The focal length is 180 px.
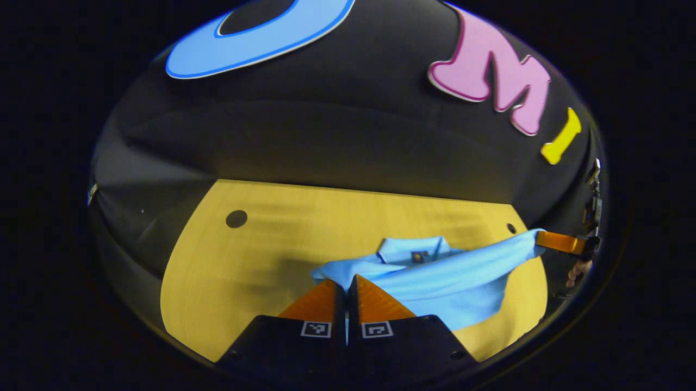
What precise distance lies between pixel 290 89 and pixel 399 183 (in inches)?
12.58

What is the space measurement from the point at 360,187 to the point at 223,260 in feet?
1.190

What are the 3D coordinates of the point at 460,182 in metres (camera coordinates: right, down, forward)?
(0.280, -0.051, 0.391)

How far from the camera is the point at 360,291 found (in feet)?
0.360

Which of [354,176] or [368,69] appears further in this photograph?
[354,176]

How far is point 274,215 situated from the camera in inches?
14.59

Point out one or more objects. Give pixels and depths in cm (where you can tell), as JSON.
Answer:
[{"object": "wooden table", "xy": [245, 260], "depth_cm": 26.8}, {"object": "light blue collared shirt", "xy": [446, 277]}, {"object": "black cloth wall", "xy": [348, 146], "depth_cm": 27.8}]

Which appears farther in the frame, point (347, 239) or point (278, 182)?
point (278, 182)

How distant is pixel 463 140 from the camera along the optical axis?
0.850ft

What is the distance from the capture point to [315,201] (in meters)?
0.425

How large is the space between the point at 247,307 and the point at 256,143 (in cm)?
31.7

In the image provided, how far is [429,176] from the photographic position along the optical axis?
36.8cm

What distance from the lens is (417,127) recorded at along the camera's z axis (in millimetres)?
241

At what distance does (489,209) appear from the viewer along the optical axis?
521 mm

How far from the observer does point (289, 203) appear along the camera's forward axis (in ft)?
1.324

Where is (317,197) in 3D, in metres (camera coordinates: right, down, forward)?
(-0.086, -0.004, 0.435)

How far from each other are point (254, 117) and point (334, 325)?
0.280m
